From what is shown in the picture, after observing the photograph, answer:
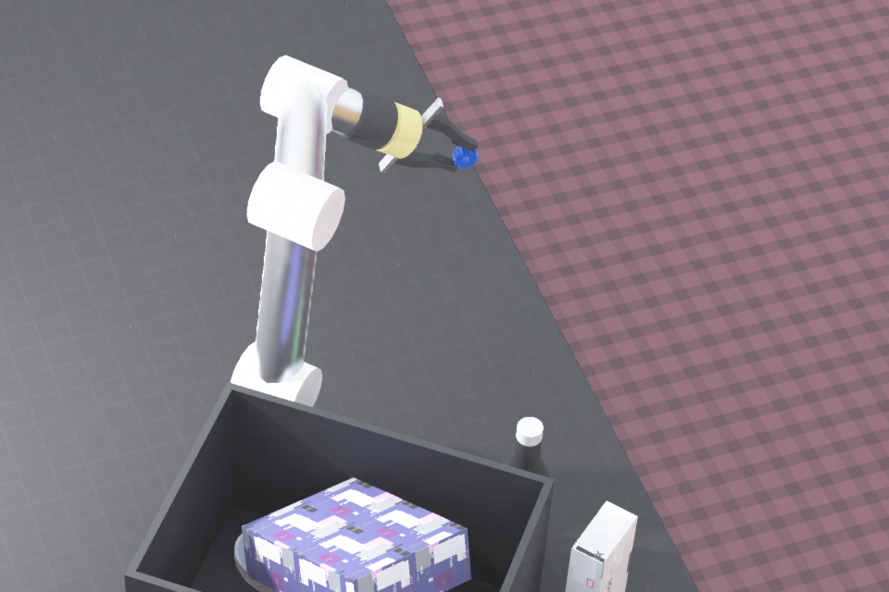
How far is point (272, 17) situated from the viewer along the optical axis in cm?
393.5

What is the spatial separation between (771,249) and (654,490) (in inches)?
24.24

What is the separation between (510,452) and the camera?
11.178 ft

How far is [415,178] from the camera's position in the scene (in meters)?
3.728

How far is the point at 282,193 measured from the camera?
9.969ft

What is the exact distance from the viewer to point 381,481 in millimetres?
3193

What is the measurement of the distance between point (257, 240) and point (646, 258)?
4.543 feet

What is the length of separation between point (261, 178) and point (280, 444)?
34.5 centimetres

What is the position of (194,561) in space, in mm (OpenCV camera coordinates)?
(-295, 315, 3222)

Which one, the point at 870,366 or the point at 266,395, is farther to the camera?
the point at 870,366

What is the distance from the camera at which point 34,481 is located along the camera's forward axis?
3.336 metres

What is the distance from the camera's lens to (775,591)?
172.67 inches

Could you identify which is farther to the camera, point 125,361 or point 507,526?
point 125,361

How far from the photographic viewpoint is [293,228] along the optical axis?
3.040 metres

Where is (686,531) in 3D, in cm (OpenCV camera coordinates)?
(39.7, 38.6, 445.9)

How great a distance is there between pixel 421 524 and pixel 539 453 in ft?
0.597

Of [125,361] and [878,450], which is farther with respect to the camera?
[878,450]
